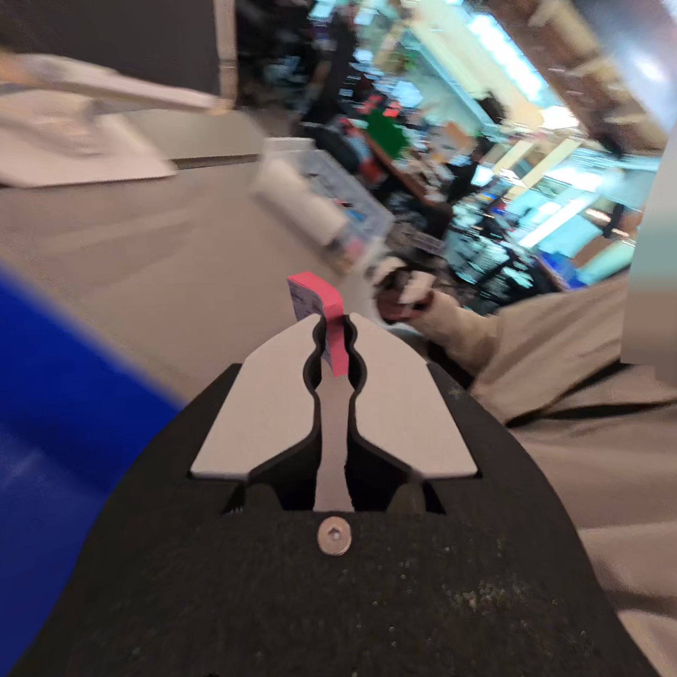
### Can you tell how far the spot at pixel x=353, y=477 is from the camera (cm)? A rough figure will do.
about 33 cm

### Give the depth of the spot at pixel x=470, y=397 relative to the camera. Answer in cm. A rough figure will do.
about 8 cm

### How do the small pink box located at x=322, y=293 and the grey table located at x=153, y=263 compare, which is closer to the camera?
the small pink box

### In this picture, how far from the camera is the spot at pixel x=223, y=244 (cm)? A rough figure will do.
about 44 cm

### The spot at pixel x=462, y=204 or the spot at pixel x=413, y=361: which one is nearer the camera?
the spot at pixel x=413, y=361

